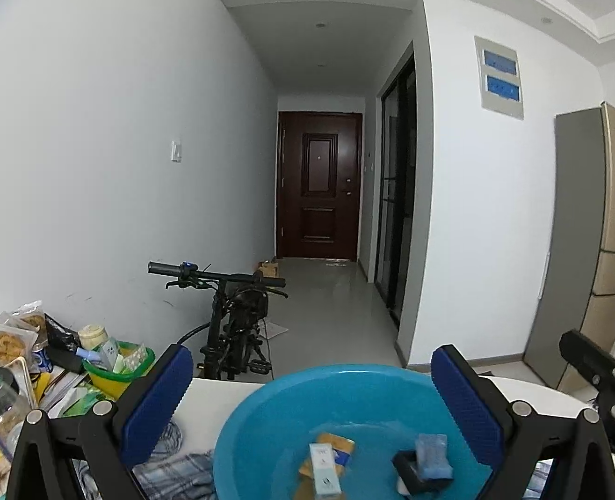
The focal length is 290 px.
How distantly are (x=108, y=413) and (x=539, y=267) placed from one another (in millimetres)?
2064

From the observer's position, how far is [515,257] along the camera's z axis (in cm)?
141.4

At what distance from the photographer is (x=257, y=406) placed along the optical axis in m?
0.33

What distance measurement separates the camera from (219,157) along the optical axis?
1.75 meters

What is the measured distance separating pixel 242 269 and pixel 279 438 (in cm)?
216.7

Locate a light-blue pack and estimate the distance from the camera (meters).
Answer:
(432, 456), 0.269 meters

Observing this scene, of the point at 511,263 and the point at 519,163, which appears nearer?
the point at 519,163

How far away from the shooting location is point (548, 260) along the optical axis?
1.38m

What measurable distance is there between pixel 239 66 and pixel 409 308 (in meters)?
2.17

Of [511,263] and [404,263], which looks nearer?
[511,263]

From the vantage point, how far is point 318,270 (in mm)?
3711

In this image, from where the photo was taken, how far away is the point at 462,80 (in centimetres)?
122.1

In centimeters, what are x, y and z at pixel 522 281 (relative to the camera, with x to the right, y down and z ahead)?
(136.4, 18.5, 144.2)

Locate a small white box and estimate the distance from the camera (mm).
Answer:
(325, 464), 271 mm

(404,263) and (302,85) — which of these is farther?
(302,85)

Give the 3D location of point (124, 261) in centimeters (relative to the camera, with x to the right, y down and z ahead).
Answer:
(-63.0, 3.1, 84.6)

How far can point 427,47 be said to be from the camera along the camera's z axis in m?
1.23

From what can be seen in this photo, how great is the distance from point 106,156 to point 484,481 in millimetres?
1119

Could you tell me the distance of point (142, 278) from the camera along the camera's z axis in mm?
963

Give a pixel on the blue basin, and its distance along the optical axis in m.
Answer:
[266, 419], 0.328 m
